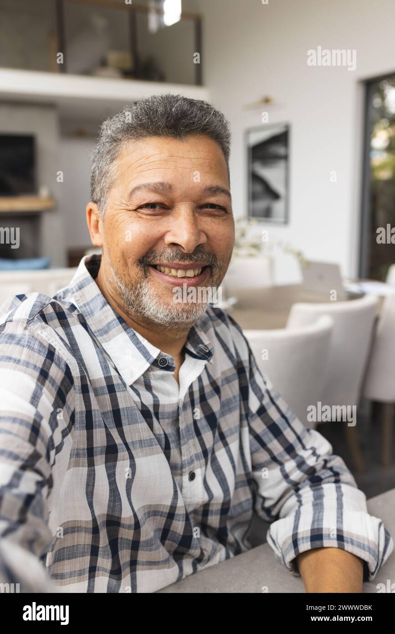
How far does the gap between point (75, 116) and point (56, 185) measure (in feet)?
4.59

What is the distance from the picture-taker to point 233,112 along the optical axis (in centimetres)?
692

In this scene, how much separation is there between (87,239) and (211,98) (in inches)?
120

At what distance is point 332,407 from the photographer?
2.52 m

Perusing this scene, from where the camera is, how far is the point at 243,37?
6535 mm

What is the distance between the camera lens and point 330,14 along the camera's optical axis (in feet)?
17.0

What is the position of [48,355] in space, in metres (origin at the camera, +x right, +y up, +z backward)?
(-0.20, -0.05, -0.72)

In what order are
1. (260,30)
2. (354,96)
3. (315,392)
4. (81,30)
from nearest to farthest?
(315,392) < (354,96) < (260,30) < (81,30)

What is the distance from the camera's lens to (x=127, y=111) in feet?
2.78

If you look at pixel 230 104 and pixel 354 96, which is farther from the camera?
pixel 230 104

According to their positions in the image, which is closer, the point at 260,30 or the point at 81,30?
the point at 260,30

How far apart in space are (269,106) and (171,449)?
6034 millimetres

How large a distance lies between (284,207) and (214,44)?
2655 mm

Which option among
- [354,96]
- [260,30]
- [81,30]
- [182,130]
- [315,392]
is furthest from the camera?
[81,30]

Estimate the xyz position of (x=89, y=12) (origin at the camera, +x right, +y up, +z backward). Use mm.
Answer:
(-1608, 4556, -8008)

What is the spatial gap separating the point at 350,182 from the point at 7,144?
446 cm

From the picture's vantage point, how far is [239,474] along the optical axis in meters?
1.04

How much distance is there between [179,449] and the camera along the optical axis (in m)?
0.88

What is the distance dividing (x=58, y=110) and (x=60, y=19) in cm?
131

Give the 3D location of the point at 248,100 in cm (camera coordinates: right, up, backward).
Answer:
(64, 267, -661)

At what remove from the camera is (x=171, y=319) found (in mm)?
880

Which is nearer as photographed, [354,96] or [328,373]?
[328,373]
